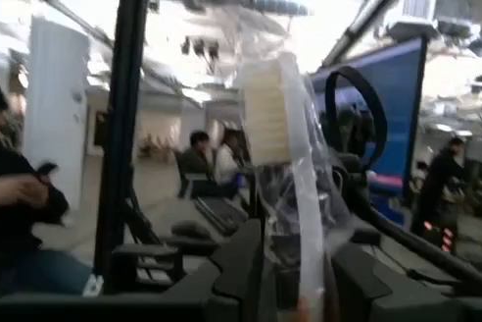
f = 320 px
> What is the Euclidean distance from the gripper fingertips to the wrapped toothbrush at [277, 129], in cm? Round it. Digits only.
4
